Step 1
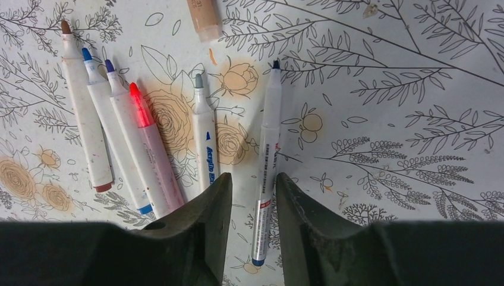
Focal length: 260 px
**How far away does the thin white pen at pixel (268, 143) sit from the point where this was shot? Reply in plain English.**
About 5.6 inches from the camera.

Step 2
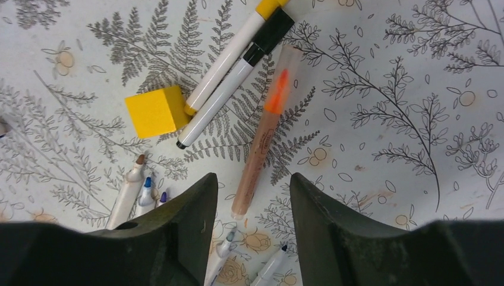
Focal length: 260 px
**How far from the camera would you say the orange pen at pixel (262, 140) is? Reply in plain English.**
6.4 inches or so.

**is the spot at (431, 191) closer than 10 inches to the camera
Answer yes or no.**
yes

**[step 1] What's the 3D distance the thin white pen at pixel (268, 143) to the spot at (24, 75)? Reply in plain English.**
roughly 6.9 inches

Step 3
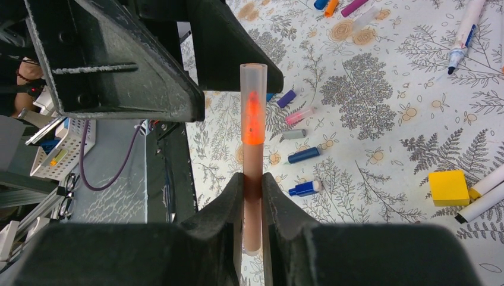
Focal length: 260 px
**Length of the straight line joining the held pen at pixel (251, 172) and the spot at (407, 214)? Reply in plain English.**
Approximately 7.6 inches.

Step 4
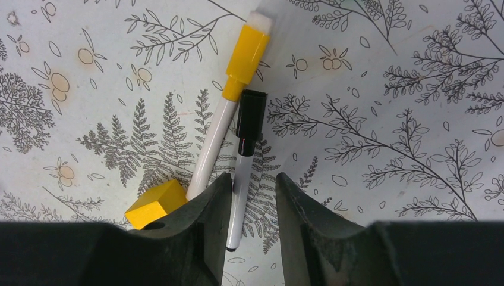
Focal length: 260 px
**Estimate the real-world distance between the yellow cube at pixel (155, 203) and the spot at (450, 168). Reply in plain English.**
They're about 6.3 inches apart.

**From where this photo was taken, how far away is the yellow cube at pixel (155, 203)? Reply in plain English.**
Maybe 5.5 inches.

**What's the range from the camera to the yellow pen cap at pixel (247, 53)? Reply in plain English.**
Roughly 4.7 inches from the viewpoint.

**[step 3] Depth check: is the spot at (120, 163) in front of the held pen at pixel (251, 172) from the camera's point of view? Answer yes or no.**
no

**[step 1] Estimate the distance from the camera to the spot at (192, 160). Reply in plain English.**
Its depth is about 6.5 inches.

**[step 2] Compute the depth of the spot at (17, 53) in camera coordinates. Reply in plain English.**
The depth is 6.6 inches.

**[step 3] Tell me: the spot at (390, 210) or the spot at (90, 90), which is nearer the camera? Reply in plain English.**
That would be the spot at (90, 90).

